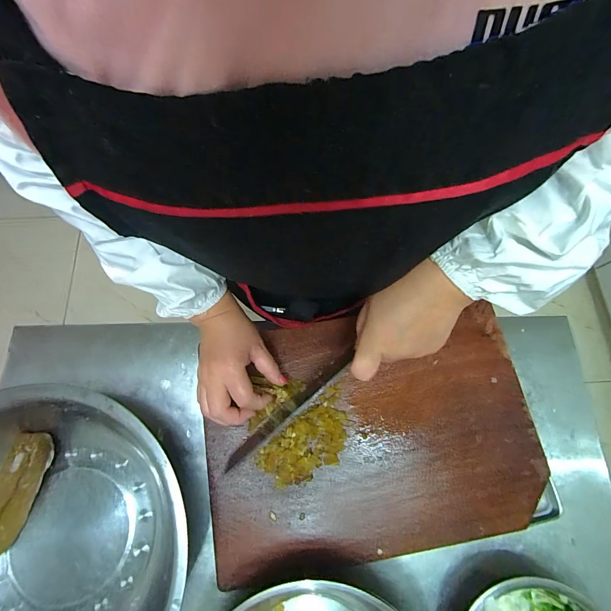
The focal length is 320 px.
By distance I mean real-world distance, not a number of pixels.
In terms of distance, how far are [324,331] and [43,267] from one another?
5.566ft

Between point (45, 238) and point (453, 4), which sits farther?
point (45, 238)

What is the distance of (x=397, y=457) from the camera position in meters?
0.384

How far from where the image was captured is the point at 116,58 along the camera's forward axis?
11.9 centimetres

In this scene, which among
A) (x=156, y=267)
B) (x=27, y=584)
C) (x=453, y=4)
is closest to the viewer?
(x=453, y=4)

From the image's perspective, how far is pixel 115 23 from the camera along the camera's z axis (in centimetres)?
11.1

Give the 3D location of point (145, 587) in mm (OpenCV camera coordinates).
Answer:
(-178, 314, 360)

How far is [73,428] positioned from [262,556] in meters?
0.280

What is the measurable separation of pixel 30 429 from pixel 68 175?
392mm

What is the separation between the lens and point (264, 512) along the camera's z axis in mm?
366

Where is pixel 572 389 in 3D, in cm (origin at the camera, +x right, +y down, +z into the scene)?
(34.9, 11.0, 42.1)

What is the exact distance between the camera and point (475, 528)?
0.364 m

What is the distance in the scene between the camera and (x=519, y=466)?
37.7cm

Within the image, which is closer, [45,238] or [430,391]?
[430,391]

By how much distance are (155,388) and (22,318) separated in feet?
4.712

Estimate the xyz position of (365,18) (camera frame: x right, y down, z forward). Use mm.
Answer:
(19, -92, 104)

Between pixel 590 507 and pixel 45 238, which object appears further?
pixel 45 238

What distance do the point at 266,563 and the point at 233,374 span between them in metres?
0.210

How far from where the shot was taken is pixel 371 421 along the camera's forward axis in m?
0.397

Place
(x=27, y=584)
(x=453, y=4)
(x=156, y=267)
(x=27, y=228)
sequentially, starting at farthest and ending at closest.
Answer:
(x=27, y=228) → (x=27, y=584) → (x=156, y=267) → (x=453, y=4)

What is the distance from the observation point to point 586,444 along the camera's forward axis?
0.404 metres

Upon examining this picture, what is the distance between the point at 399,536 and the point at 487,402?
18.8 centimetres

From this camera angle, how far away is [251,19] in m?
0.103
